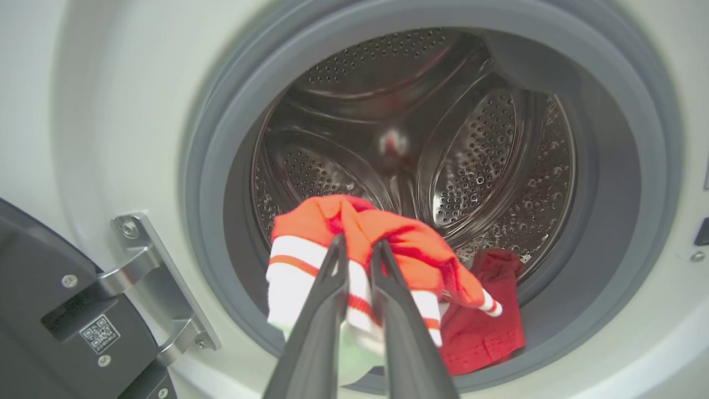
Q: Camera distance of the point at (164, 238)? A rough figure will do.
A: In camera coordinates, the point at (164, 238) has a depth of 19 centimetres.
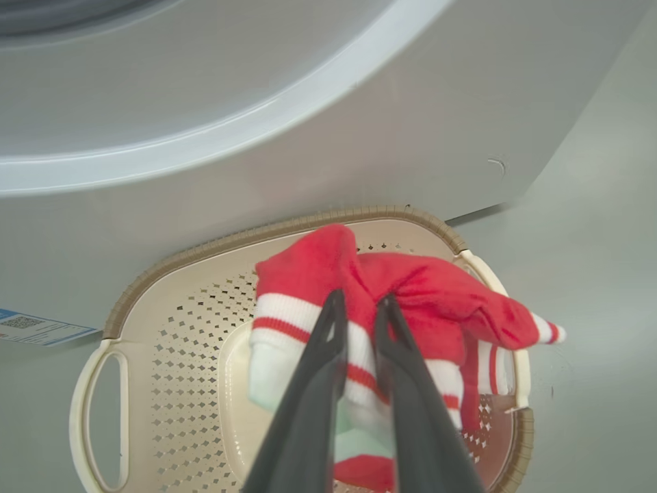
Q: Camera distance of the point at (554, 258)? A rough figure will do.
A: In camera coordinates, the point at (554, 258) has a depth of 41 centimetres.
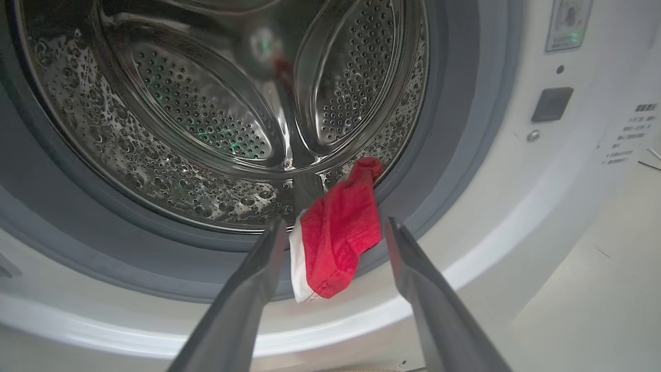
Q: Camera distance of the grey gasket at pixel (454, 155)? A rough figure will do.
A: In camera coordinates, the grey gasket at pixel (454, 155) has a depth of 17 centimetres.
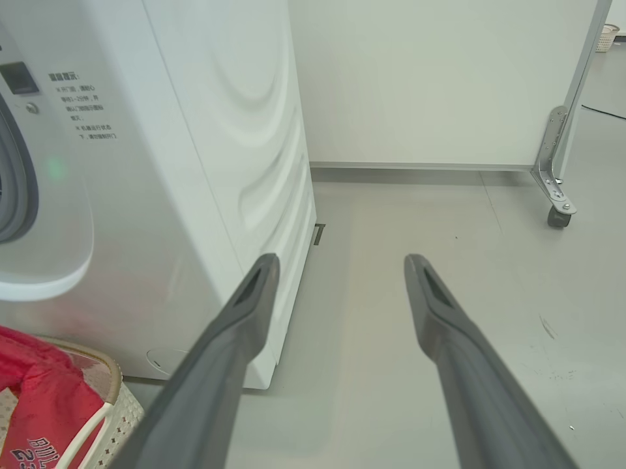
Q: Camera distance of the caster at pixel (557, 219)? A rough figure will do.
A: In camera coordinates, the caster at pixel (557, 219) has a depth of 72 centimetres.
